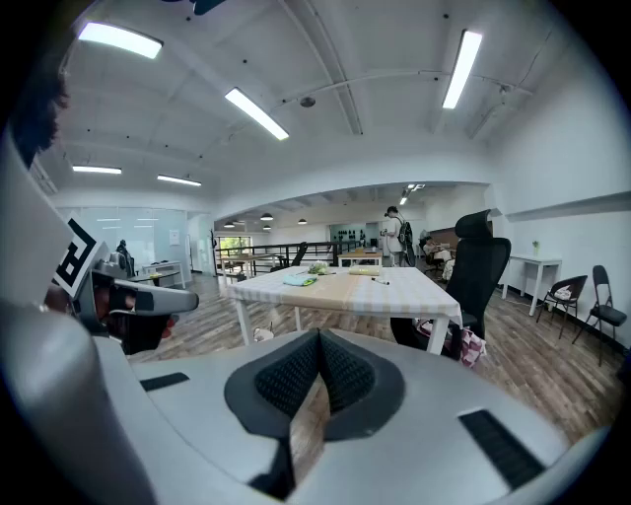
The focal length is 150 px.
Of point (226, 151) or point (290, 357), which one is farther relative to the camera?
point (226, 151)

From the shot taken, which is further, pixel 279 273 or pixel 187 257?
pixel 187 257

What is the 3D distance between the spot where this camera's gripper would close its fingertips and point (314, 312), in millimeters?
2262

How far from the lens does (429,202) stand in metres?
4.969

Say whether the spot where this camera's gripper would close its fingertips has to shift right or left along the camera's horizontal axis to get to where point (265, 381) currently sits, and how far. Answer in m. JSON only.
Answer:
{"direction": "left", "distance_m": 0.019}

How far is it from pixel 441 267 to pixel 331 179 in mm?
3961

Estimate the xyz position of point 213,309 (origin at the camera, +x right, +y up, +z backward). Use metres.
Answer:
(-1.968, -1.001, -2.371)

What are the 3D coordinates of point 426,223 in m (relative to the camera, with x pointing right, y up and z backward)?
(4.207, 1.267, -5.003)

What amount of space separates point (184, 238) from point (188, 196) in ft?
4.645

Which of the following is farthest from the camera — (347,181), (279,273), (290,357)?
(347,181)

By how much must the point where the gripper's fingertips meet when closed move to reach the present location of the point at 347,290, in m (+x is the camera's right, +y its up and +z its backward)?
(0.158, -0.127, -0.649)

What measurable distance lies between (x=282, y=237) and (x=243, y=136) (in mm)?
3518

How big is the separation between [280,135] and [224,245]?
4699mm

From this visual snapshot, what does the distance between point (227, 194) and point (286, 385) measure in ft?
20.279

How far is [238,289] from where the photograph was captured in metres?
0.908

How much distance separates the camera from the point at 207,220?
16.442 ft

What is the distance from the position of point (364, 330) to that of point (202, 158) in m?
5.629

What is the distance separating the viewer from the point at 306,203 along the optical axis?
4.924 meters

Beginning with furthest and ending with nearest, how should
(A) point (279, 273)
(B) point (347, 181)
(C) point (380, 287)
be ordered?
(B) point (347, 181)
(A) point (279, 273)
(C) point (380, 287)

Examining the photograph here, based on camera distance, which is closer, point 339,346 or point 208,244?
point 339,346

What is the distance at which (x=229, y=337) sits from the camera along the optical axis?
158.3 centimetres

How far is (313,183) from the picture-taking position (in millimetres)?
3568

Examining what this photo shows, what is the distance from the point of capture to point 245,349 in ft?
0.229

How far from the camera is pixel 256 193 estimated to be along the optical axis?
4.231m

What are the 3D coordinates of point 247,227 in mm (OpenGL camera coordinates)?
(-2792, 1130, -5529)

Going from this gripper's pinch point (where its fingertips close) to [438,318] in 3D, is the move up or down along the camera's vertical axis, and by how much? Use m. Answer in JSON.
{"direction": "down", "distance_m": 0.194}

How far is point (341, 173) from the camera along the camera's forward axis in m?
3.274
